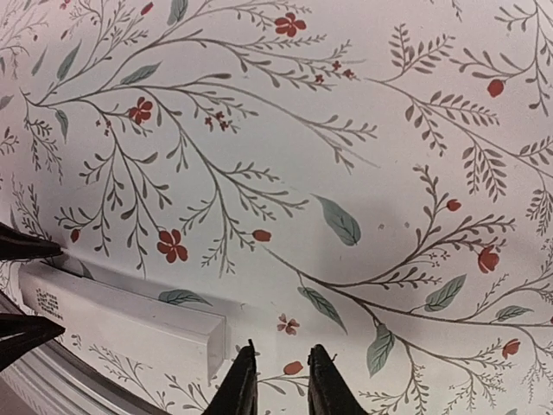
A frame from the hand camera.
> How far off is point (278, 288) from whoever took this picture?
approximately 13.2 cm
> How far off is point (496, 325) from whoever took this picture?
approximately 11.0 cm
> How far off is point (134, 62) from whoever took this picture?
approximately 14.0 cm
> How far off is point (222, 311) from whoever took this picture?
approximately 13.9 cm
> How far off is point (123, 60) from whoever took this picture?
approximately 14.2 cm
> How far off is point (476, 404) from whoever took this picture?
approximately 11.4 cm
